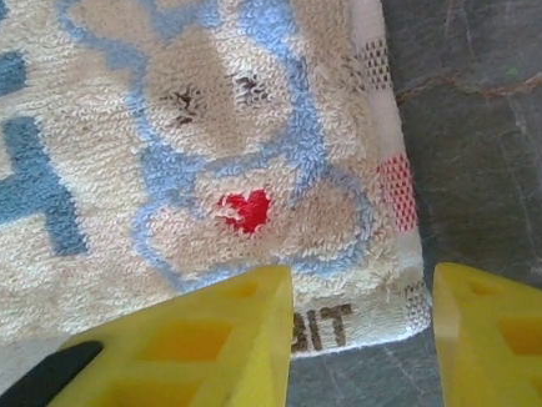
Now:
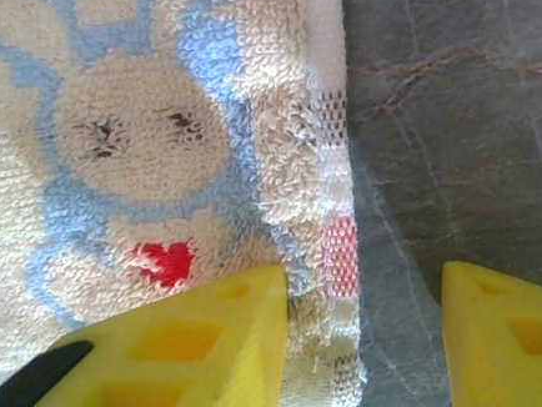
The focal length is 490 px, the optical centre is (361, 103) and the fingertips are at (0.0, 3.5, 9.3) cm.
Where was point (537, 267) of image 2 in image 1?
[511, 262]
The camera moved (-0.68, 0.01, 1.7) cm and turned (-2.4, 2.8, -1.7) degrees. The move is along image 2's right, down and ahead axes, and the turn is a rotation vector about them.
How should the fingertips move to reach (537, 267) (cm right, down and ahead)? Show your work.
In image 1: (511, 262)
Lens distortion: small
Without the rotation = (511, 262) rotated by (2.4, -2.8, 1.7) degrees = (479, 242)
Shift in x = 479 - 537 = -58 px
Pixels from centre = 479 - 361 = 118 px
Depth = (focal length · move right - pixels from centre · move ahead) / shift = (490 · (-0.68) - 118 · 1.7) / (-58) = (-333.2 - 200.6) / (-58) = -533.8 / (-58) = 9.2 cm
Right of the camera = (x - centre x) · depth / focal length = (537 - 361) · 9.2 / 490 = 3.3 cm
Down from the camera = (y - centre y) · depth / focal length = (267 - 103) · 9.2 / 490 = 3.1 cm
Offset = (right, down, depth) - fingertips = (3.3, 3.1, 9.2) - (0.0, 3.5, 9.3) = (3.3, -0.4, -0.1) cm
Would the fingertips close on that exact spot? maybe
